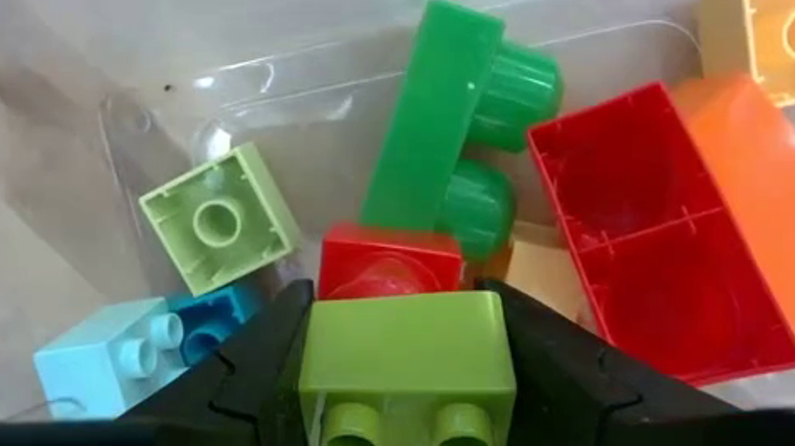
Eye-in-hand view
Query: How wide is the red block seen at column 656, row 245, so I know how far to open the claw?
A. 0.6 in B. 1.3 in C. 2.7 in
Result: B. 1.3 in
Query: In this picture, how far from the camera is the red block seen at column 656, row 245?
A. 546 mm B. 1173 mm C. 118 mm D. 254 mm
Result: C. 118 mm
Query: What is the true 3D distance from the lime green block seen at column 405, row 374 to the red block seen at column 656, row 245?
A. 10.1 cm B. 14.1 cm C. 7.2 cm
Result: C. 7.2 cm
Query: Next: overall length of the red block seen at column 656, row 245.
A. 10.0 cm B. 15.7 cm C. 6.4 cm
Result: C. 6.4 cm
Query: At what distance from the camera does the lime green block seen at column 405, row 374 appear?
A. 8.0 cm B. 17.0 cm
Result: A. 8.0 cm
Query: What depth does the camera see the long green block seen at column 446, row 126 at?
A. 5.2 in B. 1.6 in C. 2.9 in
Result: A. 5.2 in
